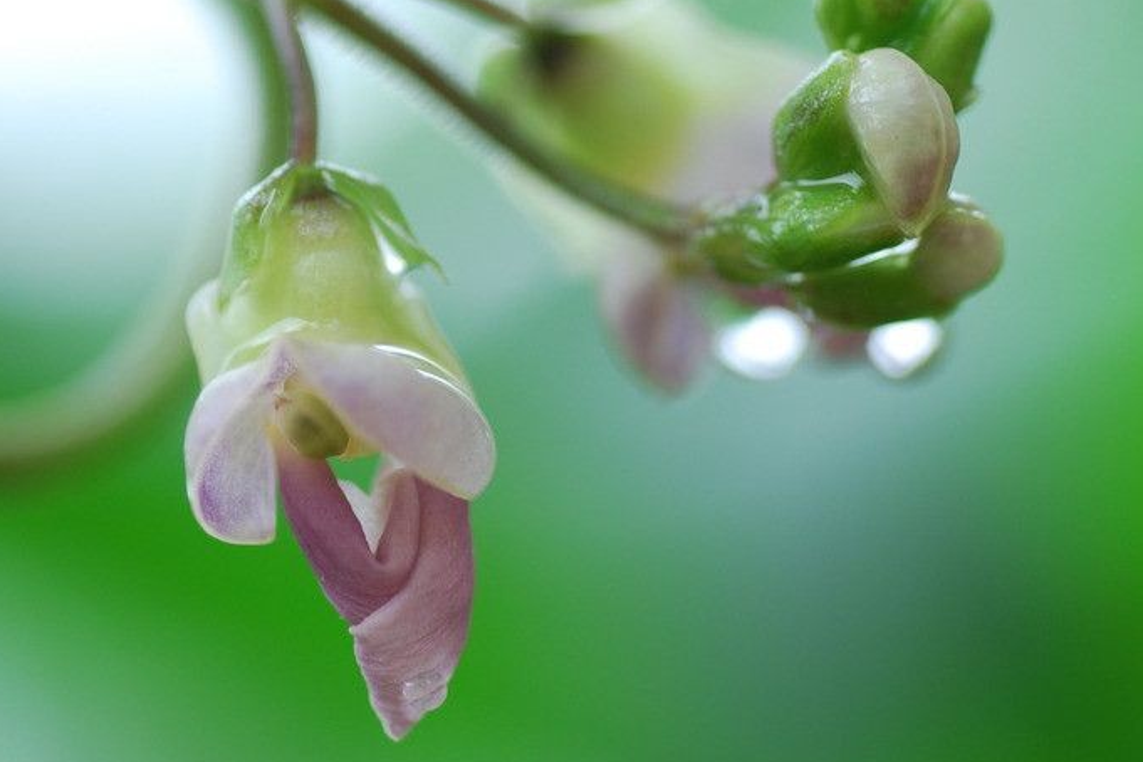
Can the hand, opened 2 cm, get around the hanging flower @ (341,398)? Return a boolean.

True

